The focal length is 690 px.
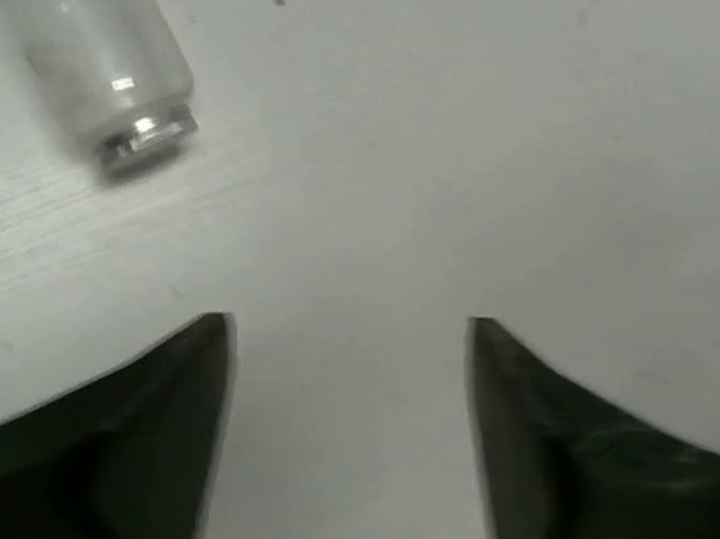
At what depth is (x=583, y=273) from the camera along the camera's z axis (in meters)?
0.494

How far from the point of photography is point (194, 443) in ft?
0.406

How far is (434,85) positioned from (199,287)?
0.202m

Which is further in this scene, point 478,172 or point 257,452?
point 478,172

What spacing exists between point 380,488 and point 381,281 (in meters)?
0.129

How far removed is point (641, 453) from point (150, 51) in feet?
1.221

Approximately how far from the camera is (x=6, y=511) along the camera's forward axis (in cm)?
6.3

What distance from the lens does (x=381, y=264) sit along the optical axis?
43.7cm

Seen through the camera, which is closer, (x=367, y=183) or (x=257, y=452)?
(x=257, y=452)

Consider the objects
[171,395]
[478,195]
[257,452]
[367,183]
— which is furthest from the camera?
[478,195]

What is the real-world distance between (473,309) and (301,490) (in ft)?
0.523

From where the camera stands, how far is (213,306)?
1.302ft

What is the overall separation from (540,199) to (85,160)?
0.972ft

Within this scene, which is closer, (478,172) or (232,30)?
(232,30)

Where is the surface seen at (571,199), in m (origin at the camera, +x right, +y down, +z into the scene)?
(0.152, -0.051, 0.492)

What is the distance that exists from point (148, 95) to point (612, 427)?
0.352 meters

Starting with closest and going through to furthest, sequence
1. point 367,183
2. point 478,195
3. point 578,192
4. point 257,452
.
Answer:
point 257,452 < point 367,183 < point 478,195 < point 578,192

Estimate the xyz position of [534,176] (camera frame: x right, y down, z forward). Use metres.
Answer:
(0.123, -0.065, 0.481)

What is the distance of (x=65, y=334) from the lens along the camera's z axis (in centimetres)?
36.8

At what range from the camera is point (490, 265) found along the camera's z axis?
466 mm

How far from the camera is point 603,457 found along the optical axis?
73 millimetres

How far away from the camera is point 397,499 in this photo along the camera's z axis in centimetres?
43.6

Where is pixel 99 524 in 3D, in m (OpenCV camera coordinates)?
(-0.031, 0.030, 0.083)
